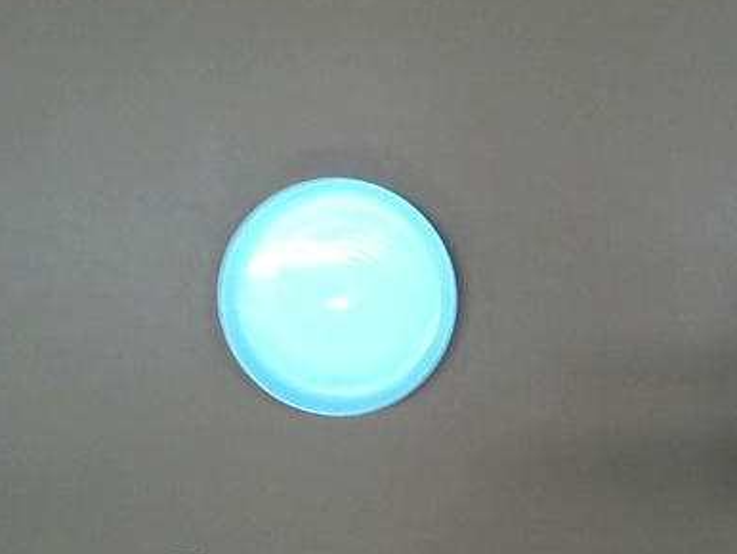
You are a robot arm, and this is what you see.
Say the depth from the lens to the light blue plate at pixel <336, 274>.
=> about 0.59 meters
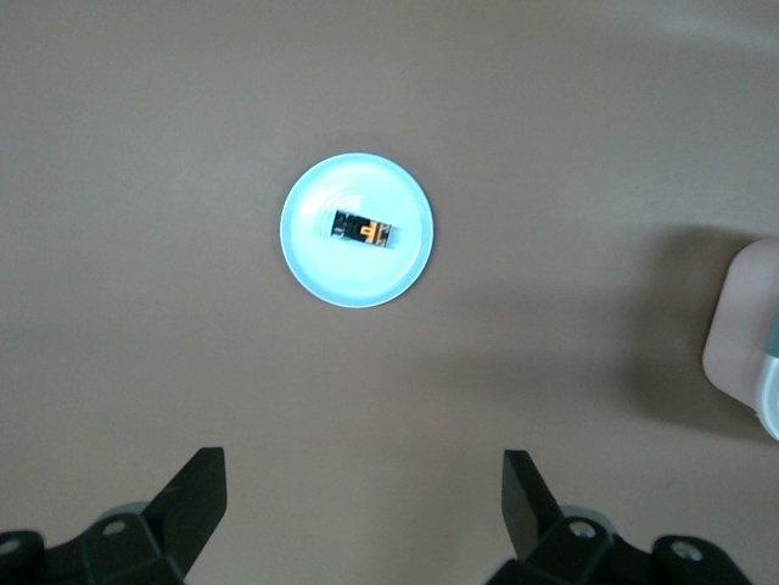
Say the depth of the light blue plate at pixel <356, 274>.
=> about 0.59 meters
